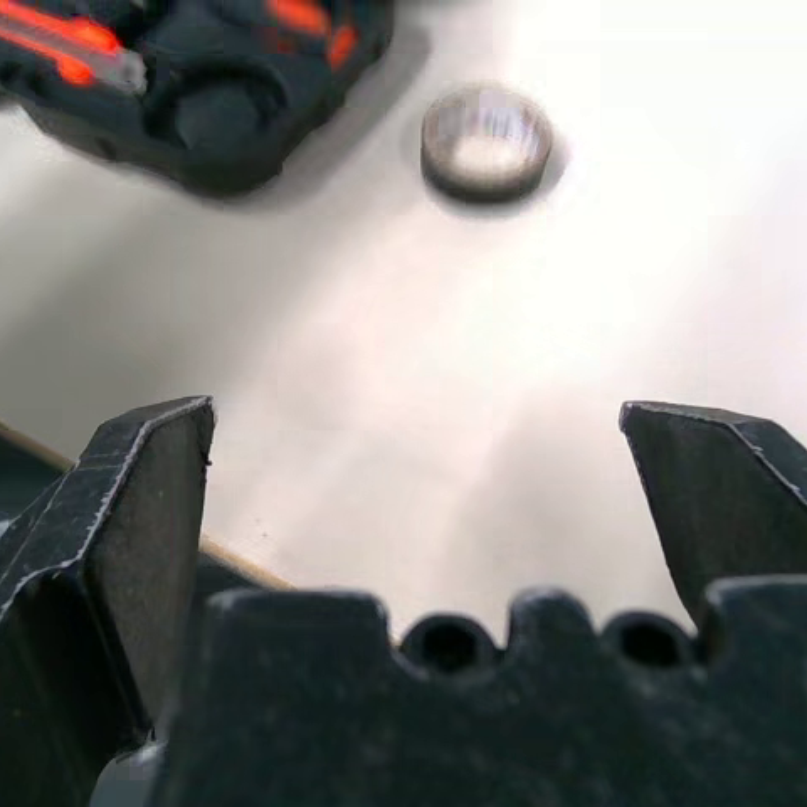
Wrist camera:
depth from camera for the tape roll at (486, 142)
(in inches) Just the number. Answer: 10.1
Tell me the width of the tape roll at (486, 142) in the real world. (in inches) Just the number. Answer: 1.9
